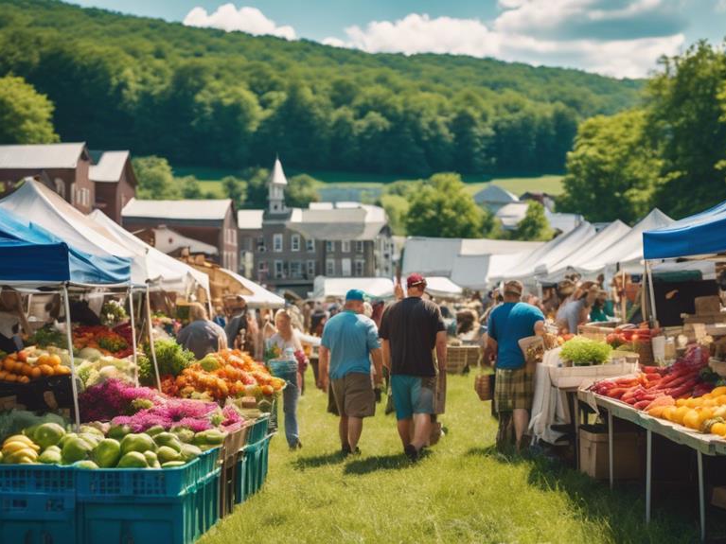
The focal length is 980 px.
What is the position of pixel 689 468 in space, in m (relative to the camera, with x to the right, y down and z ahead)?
(2.74, 1.65, 8.12)

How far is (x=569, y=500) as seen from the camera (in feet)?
25.8

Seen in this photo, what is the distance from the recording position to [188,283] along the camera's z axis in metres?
16.9

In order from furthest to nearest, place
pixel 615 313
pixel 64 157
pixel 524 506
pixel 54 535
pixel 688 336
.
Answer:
pixel 64 157 → pixel 615 313 → pixel 688 336 → pixel 524 506 → pixel 54 535

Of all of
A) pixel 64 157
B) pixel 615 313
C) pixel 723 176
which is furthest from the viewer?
pixel 64 157

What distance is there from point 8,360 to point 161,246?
2820 inches

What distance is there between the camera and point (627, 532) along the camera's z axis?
6.66 metres

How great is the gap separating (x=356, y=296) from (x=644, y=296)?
473 centimetres

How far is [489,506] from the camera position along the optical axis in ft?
25.8

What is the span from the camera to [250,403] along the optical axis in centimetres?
968

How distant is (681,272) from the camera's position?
1269 centimetres

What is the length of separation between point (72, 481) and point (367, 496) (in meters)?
2.86

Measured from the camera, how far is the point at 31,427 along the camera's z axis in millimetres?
7237

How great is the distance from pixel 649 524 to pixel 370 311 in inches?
505

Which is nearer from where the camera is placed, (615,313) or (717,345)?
(717,345)

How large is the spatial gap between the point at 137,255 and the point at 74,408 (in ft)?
11.0

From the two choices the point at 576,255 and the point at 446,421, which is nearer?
the point at 446,421

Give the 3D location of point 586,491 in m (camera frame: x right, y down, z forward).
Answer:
(1.90, 1.87, 8.29)

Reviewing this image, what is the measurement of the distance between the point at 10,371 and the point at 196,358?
402 cm

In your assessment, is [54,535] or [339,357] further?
[339,357]

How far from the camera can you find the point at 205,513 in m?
7.28

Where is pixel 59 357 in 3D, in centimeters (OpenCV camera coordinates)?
(-272, 76, 889)

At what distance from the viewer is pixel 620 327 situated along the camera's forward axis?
11870 mm
